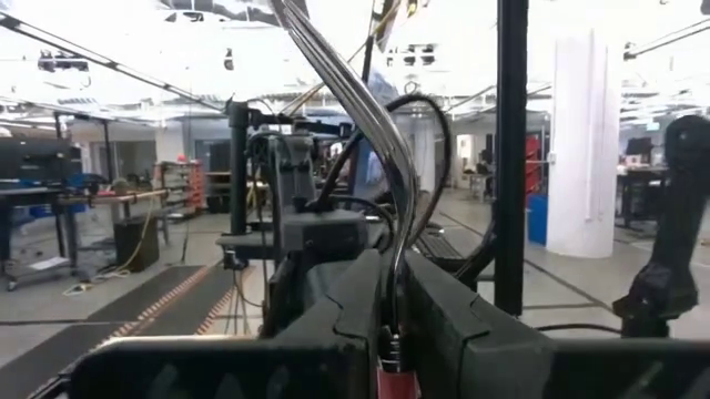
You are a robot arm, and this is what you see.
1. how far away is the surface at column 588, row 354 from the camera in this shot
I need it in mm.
about 35 mm
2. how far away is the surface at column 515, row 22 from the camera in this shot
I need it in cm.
about 50.0 cm
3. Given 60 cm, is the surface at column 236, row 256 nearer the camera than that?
no
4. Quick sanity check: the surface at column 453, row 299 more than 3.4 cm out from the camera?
yes
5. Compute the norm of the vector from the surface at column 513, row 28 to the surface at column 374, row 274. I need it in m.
about 0.534 m
